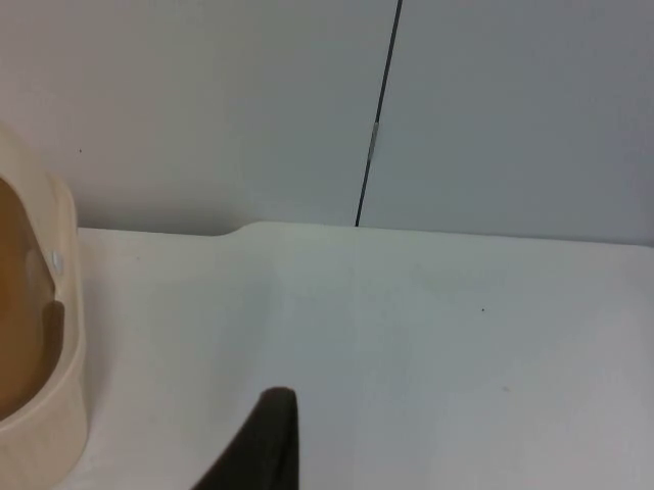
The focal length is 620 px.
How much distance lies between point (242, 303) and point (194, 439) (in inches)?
5.84

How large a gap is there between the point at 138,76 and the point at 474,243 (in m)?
0.395

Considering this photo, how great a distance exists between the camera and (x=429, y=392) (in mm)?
566

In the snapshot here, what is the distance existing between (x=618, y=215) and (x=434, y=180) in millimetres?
220

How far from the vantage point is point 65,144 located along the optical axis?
620 millimetres

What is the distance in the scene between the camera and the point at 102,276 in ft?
2.042

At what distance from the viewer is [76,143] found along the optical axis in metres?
0.619

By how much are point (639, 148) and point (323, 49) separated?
0.337m

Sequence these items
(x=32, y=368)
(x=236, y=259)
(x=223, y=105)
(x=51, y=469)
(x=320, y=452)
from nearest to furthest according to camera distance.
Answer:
(x=32, y=368), (x=51, y=469), (x=320, y=452), (x=223, y=105), (x=236, y=259)

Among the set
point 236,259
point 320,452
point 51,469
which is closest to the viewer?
point 51,469

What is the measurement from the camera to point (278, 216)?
0.697 metres

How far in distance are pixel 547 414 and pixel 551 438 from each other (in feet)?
0.076

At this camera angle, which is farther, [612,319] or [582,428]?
[612,319]

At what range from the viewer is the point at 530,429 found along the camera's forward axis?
0.552m

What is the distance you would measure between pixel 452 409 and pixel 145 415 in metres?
0.265

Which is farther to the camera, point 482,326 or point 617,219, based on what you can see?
point 617,219

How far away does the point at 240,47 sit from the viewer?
0.543 m

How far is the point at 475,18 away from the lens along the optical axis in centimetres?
52.7

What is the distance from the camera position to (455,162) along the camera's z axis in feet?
2.108

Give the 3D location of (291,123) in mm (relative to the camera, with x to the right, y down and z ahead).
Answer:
(-33, -136, 603)

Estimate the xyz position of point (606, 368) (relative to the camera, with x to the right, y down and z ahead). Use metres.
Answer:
(0.270, 0.102, 0.606)

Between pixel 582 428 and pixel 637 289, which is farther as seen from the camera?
pixel 637 289

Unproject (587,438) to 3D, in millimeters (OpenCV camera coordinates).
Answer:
(228, 154, 551)
